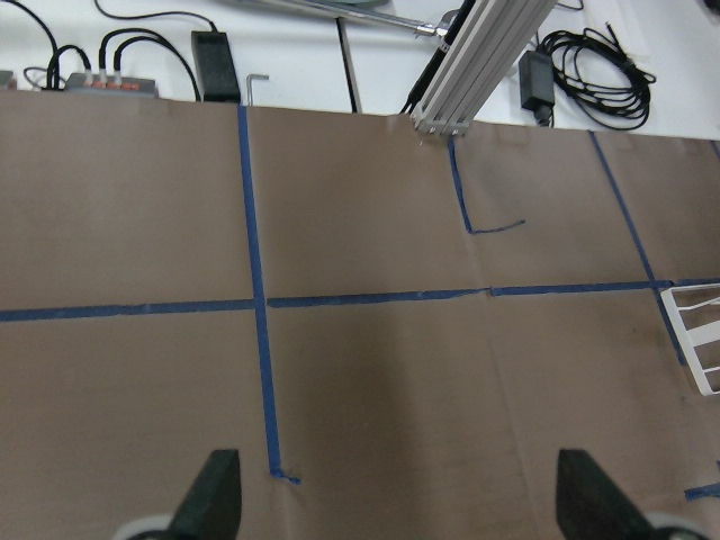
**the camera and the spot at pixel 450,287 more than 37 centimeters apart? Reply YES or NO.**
YES.

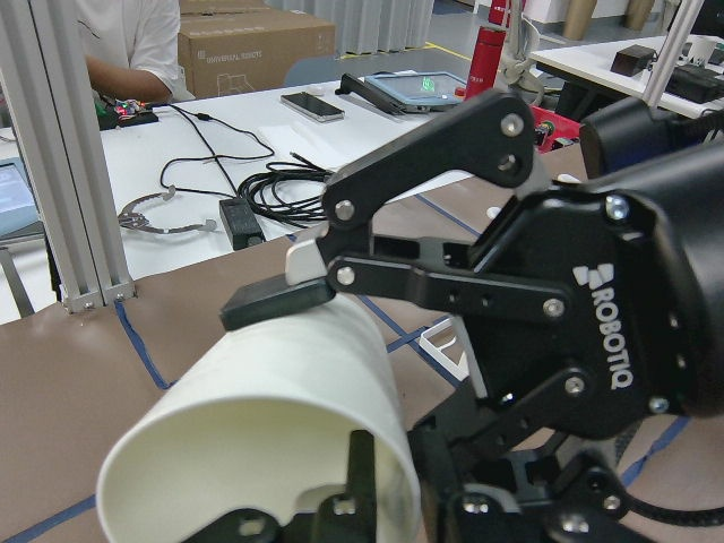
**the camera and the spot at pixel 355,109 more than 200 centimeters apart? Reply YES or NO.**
NO.

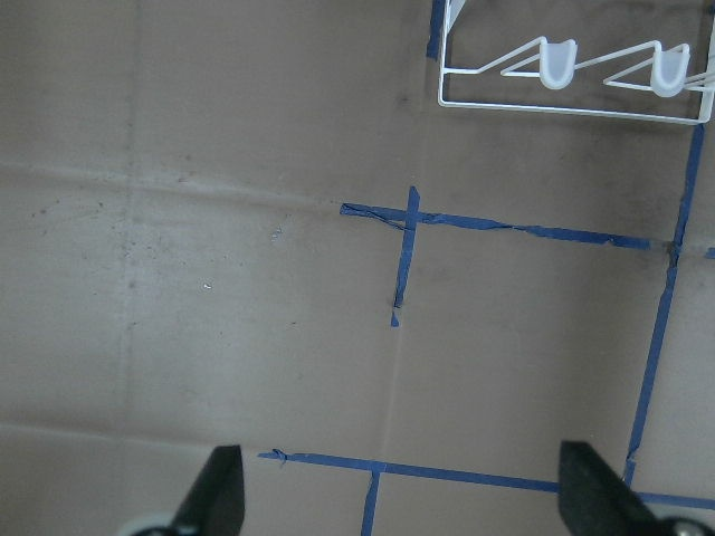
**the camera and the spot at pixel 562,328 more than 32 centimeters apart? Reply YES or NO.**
YES.

